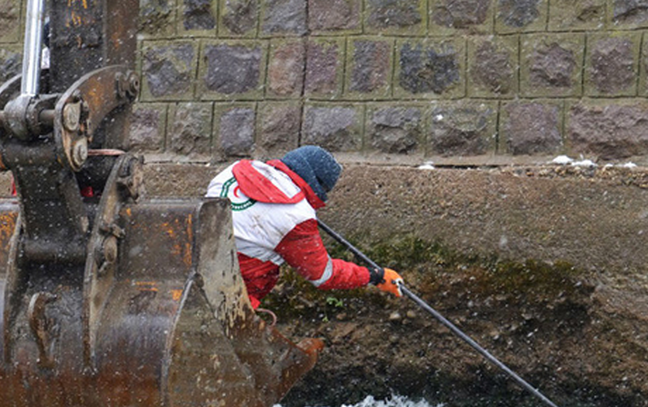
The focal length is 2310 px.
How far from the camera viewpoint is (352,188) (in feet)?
37.1

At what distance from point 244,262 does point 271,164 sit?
0.44m

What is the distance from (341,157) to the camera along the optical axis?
1144cm

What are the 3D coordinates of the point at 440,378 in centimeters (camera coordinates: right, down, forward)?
(57, 85, 1127)

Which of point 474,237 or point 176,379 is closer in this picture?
point 176,379

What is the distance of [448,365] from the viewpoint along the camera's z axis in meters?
11.2

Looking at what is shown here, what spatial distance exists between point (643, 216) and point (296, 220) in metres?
2.12

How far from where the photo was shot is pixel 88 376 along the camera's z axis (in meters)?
7.20

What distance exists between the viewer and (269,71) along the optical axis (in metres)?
11.6

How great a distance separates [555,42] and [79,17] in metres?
3.69

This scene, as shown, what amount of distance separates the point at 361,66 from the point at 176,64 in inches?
41.3

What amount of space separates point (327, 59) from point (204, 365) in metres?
4.29

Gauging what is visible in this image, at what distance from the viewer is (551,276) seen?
10784 millimetres

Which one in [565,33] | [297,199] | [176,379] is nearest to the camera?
[176,379]

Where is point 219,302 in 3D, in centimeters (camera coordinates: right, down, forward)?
(-34, 32, 750)

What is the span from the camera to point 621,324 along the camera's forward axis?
10.6 meters

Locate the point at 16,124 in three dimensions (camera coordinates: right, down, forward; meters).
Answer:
(-0.94, -0.24, 7.09)

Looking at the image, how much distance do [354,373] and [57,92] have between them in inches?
155

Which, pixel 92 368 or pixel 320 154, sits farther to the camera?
pixel 320 154

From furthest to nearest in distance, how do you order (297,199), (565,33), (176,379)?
1. (565,33)
2. (297,199)
3. (176,379)

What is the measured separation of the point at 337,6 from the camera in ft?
37.6

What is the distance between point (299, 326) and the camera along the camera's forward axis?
11521 millimetres

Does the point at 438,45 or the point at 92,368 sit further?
the point at 438,45
